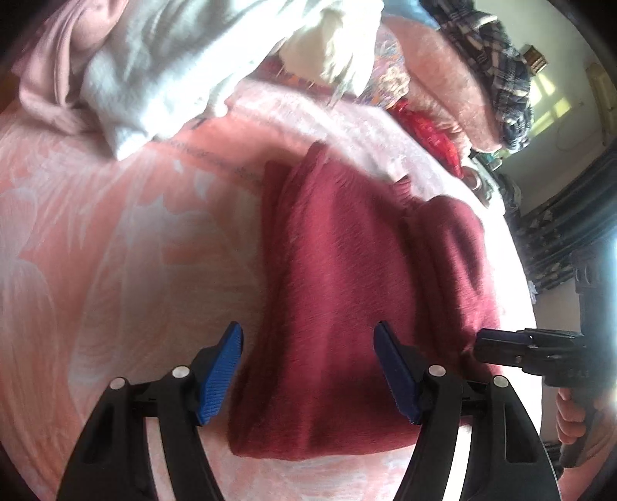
[request] Identify whichever of the surface at [319, 96] and the dark red knitted sweater at pixel [339, 278] lies farther from the camera. Reply in plain English.
[reply] The farther one is the surface at [319, 96].
[request] So how far away from us is the surface at [504, 189] in this picture? Reply in plain English.
[reply] Somewhere near 1442 mm.
[request] Estimate how far the surface at [115, 332] lies from the dark red knitted sweater at pixel [339, 278] in the physical scene. Reply in plain English.
[reply] About 166 mm, straight-line.
[request] How long would a straight line from the pink blanket at pixel [116, 251] to the surface at [313, 172] be? Reply in plain English.
[reply] ~178 mm
[request] Depth reading at the pink blanket at pixel [116, 251]? Reply in plain English.
[reply] Roughly 132 mm from the viewpoint.
[request] Let me know the depth of the surface at [115, 332]. Reply in plain English.
[reply] Maybe 111 mm.
